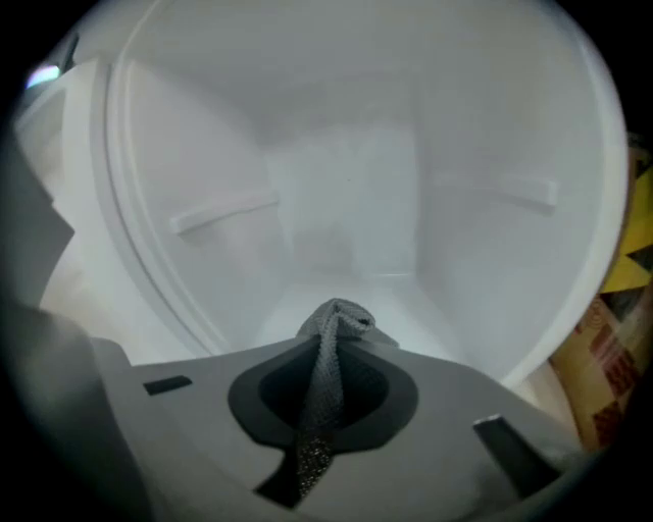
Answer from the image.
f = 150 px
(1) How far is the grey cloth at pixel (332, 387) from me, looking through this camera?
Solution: 80mm
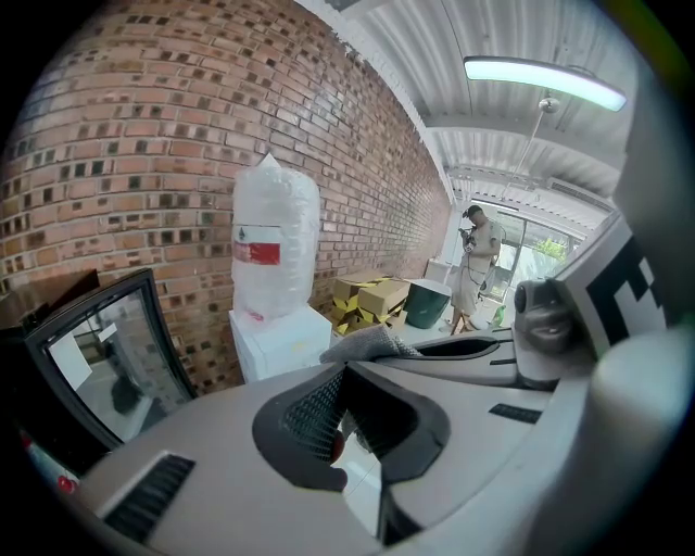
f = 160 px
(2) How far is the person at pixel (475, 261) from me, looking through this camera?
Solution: 1628mm
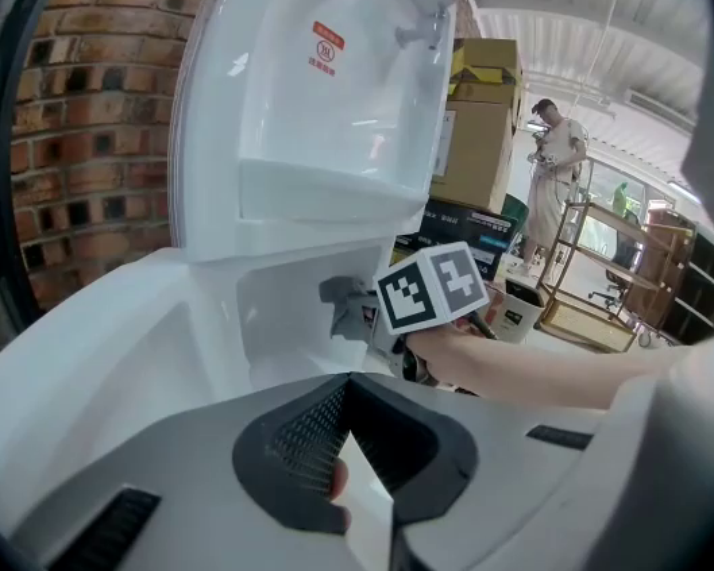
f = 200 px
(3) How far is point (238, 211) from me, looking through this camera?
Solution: 100mm
